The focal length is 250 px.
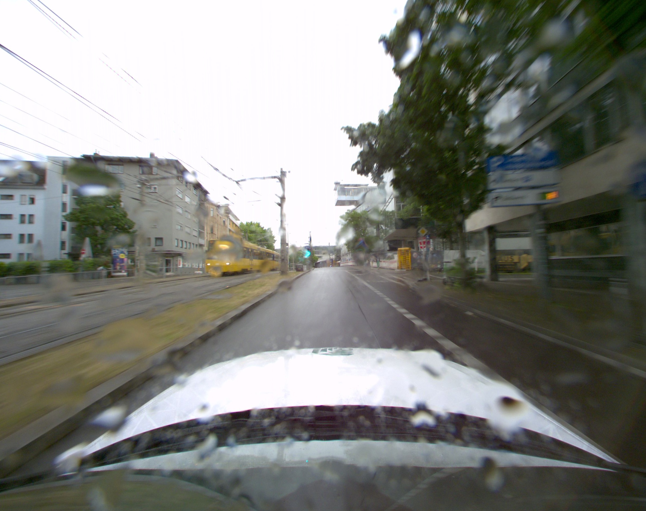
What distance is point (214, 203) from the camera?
58.2 m

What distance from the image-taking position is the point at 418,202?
1053 cm

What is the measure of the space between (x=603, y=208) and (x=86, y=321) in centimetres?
1762

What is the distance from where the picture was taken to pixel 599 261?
33.2 feet

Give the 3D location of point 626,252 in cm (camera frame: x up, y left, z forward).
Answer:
(9, -838, 666)

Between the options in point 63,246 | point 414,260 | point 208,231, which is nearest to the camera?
point 414,260

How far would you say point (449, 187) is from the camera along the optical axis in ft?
34.3

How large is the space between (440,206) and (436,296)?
5.48 metres

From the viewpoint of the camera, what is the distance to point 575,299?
6882mm

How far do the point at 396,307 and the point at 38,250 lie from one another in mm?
40120

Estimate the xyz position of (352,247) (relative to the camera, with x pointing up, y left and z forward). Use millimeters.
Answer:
(1650, -6017, 50491)

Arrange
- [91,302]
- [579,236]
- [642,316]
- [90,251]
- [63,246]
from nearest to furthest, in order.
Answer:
1. [642,316]
2. [91,302]
3. [579,236]
4. [90,251]
5. [63,246]

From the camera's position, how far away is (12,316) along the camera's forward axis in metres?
7.37

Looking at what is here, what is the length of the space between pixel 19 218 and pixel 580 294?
5753cm

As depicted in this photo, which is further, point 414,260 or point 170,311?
point 414,260

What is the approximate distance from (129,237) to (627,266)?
43.1 m

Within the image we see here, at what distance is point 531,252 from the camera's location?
10.1 metres

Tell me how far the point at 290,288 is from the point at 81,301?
26.1 feet

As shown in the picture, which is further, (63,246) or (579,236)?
(63,246)

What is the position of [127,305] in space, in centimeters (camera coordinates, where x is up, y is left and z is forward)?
(-158, 623, 813)

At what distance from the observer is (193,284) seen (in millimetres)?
14957

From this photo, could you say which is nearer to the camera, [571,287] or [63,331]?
[63,331]

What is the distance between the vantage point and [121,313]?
720 centimetres
